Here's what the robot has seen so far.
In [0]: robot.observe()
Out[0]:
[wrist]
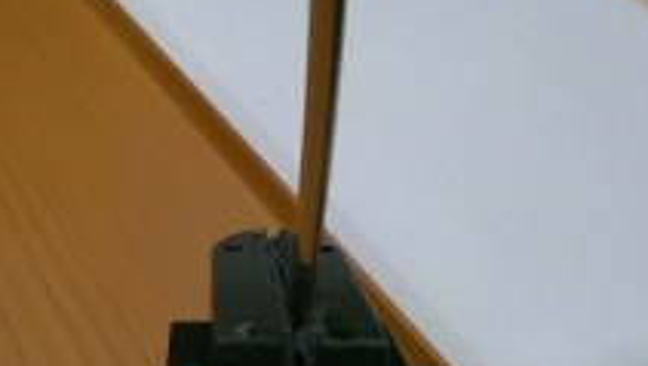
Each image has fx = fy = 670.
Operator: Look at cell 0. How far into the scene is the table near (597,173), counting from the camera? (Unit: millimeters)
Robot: 303 mm.
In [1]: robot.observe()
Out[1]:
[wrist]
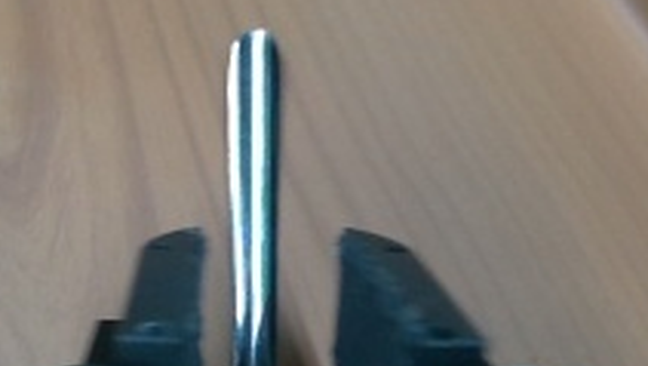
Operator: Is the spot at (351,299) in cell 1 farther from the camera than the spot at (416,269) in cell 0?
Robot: No.
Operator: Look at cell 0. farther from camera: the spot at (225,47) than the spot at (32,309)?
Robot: Yes.
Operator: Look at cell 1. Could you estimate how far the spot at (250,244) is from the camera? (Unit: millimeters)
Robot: 105 mm.
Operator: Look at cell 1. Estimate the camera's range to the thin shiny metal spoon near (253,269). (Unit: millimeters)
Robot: 102 mm.
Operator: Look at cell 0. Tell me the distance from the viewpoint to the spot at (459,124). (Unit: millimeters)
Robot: 308 mm.
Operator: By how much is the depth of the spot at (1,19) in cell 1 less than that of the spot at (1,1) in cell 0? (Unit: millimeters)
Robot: 163 mm.
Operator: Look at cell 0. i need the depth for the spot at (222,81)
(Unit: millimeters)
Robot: 301 mm.
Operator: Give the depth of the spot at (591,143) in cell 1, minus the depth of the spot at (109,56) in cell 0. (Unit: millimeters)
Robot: -143 mm.
